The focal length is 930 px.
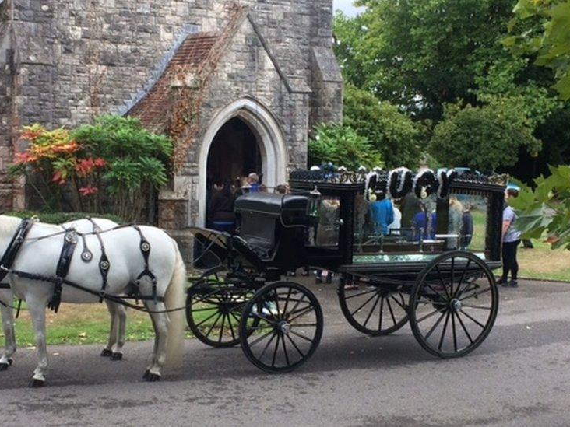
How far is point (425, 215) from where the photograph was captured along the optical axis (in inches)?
459

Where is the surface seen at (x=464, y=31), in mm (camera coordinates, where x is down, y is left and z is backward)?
(-7399, -7288, -37927)

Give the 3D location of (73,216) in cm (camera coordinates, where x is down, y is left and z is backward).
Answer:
(6, 396, -1736)

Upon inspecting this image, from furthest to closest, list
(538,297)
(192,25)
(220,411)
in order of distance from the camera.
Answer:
(192,25) > (538,297) > (220,411)

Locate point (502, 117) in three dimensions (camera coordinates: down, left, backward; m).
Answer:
(-3.21, -7.23, -31.05)

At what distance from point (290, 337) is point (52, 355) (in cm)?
278

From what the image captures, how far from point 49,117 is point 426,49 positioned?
2336 cm

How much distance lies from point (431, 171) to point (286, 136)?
30.0 feet

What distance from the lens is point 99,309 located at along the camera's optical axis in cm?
1383

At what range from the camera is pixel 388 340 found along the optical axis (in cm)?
1214

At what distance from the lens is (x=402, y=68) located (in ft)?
135

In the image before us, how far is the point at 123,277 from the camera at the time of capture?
9702mm

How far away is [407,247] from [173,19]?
10764 mm

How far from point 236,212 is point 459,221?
2833mm

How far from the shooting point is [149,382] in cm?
959

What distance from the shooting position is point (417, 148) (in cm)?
2788

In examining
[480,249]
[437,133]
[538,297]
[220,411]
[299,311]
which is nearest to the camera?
[220,411]

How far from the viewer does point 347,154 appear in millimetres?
21102

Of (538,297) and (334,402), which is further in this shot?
(538,297)

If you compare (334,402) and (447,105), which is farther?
(447,105)

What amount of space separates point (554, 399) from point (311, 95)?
13.9 m

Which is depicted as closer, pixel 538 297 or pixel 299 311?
pixel 299 311

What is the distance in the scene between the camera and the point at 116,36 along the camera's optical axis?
1959 centimetres
